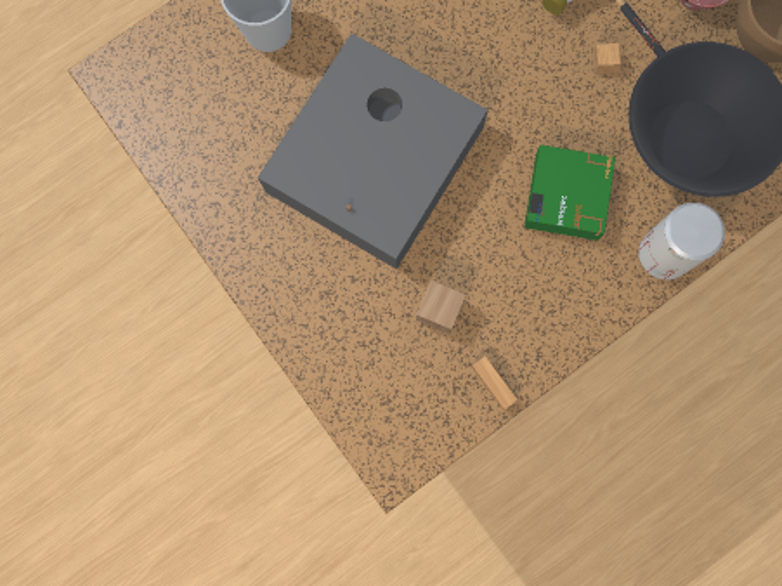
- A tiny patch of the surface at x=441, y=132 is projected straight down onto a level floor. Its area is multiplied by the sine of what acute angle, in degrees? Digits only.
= 90
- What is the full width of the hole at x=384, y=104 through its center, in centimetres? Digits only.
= 4.3
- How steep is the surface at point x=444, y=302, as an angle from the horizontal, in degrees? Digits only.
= 0
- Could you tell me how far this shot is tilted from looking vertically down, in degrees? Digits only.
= 10
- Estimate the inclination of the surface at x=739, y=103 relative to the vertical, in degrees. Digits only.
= 31
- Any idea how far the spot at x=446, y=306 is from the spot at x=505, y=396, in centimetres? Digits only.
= 12.8
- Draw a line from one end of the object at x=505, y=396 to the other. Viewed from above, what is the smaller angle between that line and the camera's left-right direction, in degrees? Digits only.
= 54
